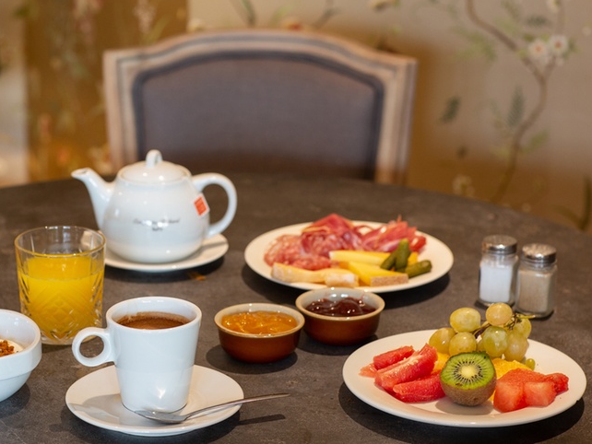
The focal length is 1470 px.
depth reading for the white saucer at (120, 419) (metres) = 1.3
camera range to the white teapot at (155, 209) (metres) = 1.6
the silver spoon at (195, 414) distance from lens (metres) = 1.3
